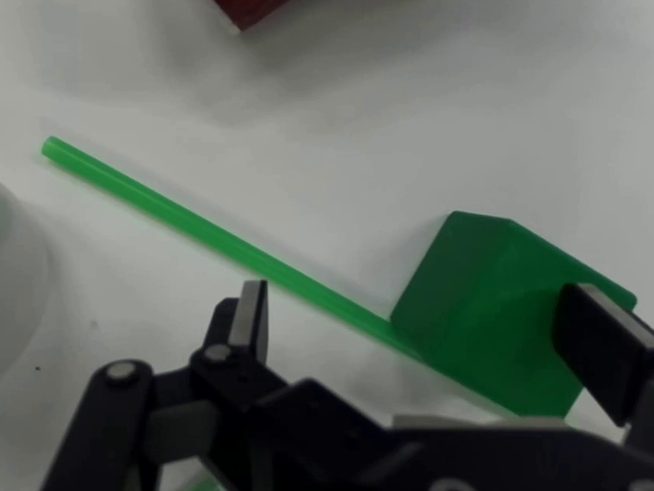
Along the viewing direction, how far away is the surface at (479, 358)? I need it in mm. 162 mm.
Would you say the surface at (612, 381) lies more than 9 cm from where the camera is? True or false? true
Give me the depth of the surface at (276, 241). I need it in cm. 20.1 cm or so.
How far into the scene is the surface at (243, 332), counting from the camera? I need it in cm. I'd say 12.7 cm.
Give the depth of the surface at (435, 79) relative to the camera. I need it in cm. Around 20.0 cm.
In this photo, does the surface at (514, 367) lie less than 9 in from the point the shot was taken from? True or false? true
